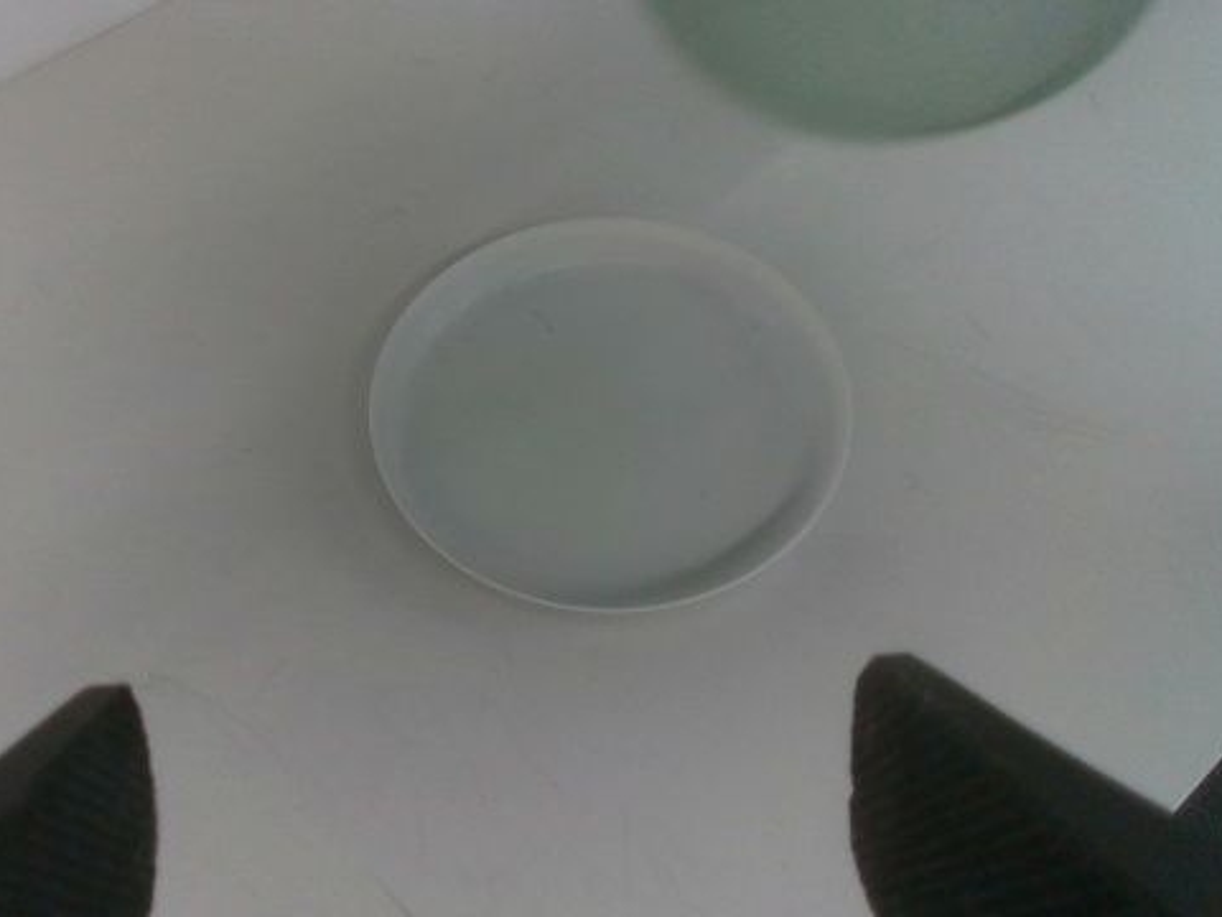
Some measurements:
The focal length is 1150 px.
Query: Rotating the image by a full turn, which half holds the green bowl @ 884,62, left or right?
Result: right
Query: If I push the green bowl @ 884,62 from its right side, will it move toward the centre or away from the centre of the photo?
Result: toward the centre
